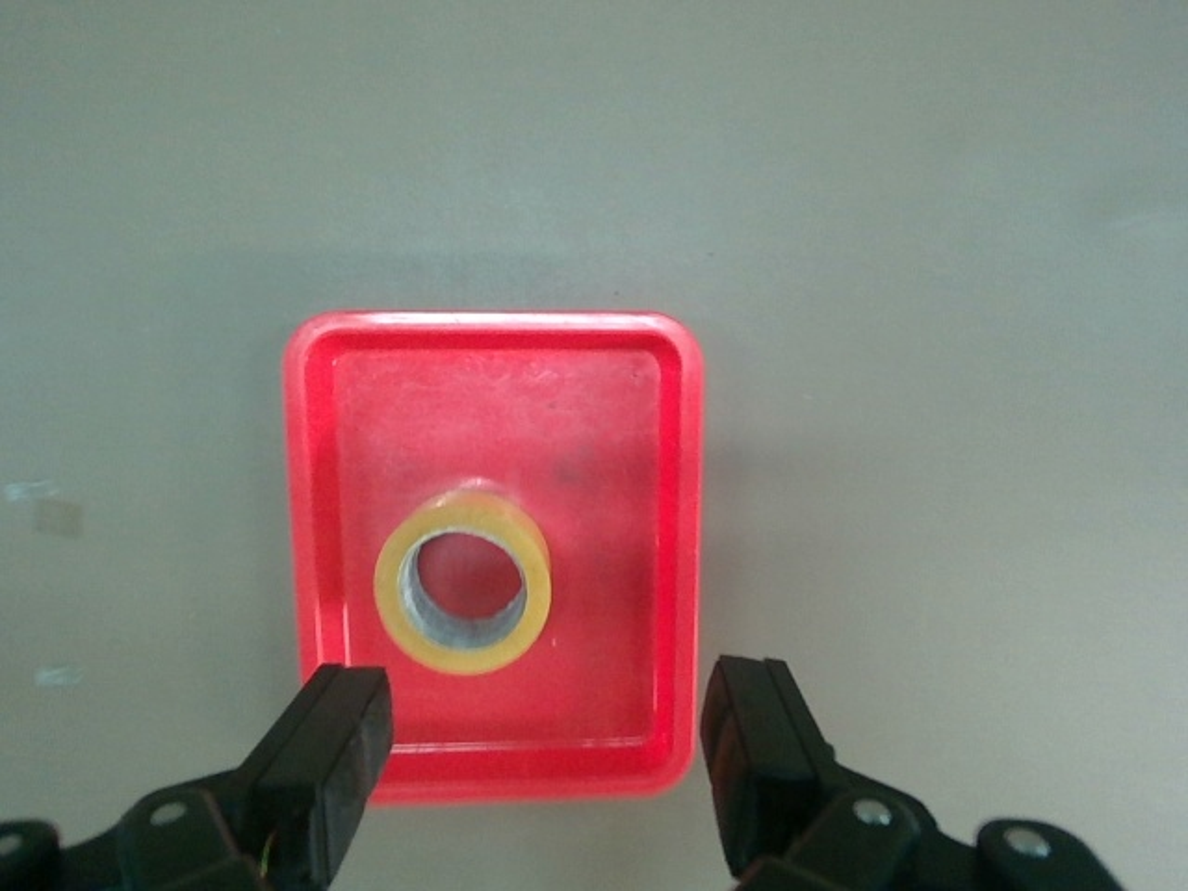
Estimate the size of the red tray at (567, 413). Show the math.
Physical span ~ 33.1 cm
Opposite edges: (492, 314), (492, 799)
Span in the image = 799 - 314 = 485 px
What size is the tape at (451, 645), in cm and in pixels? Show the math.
Physical span ~ 11.8 cm
Opposite edges: (462, 490), (462, 672)
Span in the image = 672 - 490 = 182 px
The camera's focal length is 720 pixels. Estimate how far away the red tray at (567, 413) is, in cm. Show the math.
Depth = focal length * physical span / span in the image = 720 * 33.1 / 485 = 49.1 cm
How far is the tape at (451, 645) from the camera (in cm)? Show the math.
Depth = focal length * physical span / span in the image = 720 * 11.8 / 182 = 46.7 cm
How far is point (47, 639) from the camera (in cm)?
48.9
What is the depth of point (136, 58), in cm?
44.2
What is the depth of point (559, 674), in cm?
51.5
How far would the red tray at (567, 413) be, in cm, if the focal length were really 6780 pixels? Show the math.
Depth = focal length * physical span / span in the image = 6780 * 33.1 / 485 = 462.7 cm
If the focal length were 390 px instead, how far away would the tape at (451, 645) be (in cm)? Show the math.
Depth = focal length * physical span / span in the image = 390 * 11.8 / 182 = 25.3 cm
